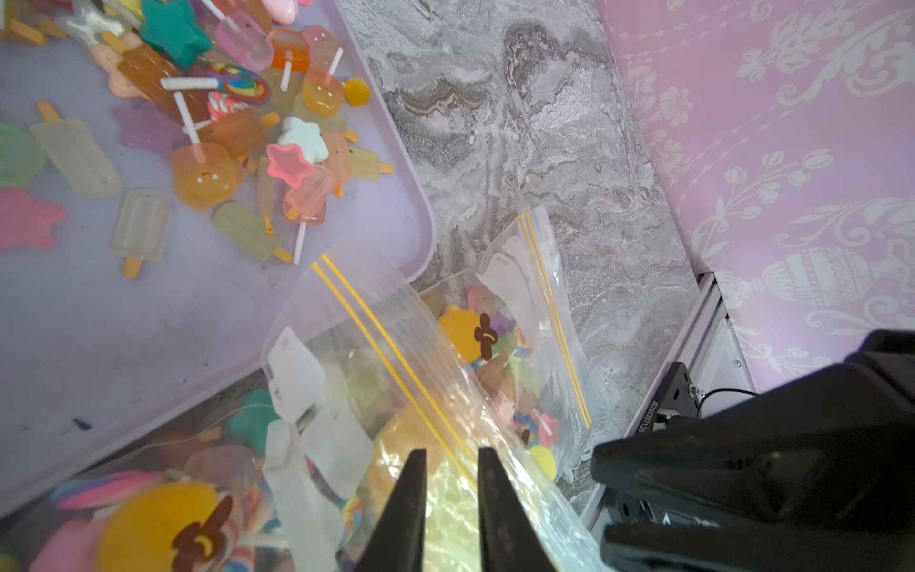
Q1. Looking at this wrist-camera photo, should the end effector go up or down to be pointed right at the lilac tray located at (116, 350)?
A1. up

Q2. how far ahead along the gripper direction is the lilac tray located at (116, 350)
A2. 3.5 cm

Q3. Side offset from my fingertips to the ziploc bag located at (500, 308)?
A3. right 2.8 cm

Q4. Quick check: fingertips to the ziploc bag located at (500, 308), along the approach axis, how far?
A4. 10.4 cm

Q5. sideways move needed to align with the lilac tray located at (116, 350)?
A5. left 12.8 cm

